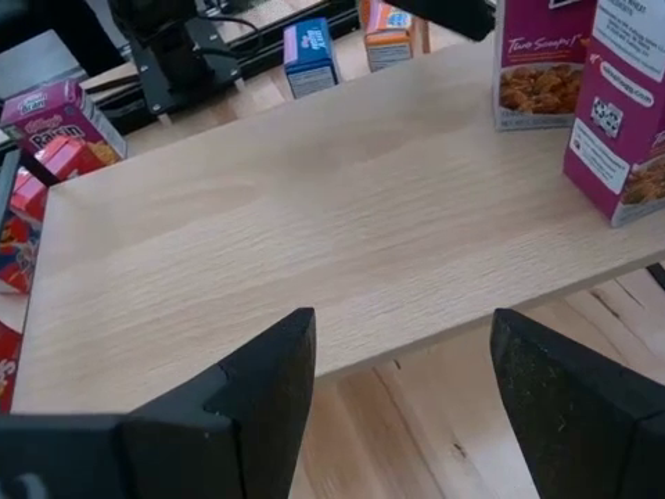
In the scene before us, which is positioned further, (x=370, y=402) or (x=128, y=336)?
(x=370, y=402)

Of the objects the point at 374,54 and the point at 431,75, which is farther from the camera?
the point at 374,54

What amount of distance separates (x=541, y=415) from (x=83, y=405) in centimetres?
21.6

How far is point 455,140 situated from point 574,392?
211 mm

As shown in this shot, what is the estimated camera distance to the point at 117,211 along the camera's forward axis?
293 millimetres

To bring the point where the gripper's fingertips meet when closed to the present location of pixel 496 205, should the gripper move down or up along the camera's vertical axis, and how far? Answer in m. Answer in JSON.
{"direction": "up", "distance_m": 0.042}

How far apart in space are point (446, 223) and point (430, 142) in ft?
0.205

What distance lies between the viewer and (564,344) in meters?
0.081

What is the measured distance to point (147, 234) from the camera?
0.273m

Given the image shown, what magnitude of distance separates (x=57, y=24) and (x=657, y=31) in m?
0.985

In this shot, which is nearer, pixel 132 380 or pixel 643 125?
pixel 643 125

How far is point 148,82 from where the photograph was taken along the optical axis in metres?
0.617

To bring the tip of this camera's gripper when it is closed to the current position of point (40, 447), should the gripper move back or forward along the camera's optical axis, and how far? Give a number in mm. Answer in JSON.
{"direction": "back", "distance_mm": 73}

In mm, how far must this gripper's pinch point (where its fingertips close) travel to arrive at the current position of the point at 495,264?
116

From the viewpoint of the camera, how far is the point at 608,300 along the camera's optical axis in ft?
1.096

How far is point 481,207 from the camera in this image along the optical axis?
227 mm

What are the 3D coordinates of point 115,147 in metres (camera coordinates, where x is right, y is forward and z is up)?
(-0.237, 0.510, 0.112)

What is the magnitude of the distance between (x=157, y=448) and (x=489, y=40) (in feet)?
1.094

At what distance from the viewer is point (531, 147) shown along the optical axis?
0.241 m

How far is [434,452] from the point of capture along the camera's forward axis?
11.97 inches

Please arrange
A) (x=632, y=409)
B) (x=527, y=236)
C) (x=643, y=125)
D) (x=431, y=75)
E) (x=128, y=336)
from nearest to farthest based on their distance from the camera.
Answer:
(x=632, y=409), (x=643, y=125), (x=527, y=236), (x=128, y=336), (x=431, y=75)

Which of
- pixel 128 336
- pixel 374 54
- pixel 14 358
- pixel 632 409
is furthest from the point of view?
pixel 374 54

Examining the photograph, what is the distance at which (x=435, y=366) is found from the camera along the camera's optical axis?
1.113 feet

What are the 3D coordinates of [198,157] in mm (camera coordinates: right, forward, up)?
(-88, 303, 61)

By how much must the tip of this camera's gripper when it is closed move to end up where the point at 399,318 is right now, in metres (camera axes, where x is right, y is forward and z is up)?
(0.013, 0.095, -0.012)

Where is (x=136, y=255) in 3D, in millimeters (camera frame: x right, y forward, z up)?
(-112, 266, -4)

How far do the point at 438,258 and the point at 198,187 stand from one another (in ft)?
0.516
